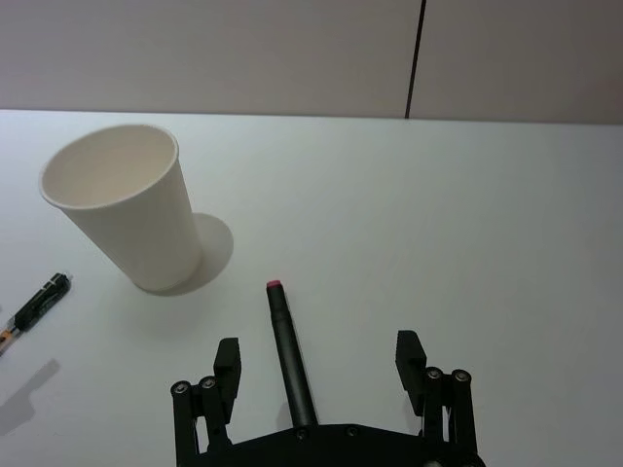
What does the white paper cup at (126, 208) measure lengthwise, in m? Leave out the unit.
0.124
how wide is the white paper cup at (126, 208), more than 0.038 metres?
yes
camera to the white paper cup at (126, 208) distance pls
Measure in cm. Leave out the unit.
22.8
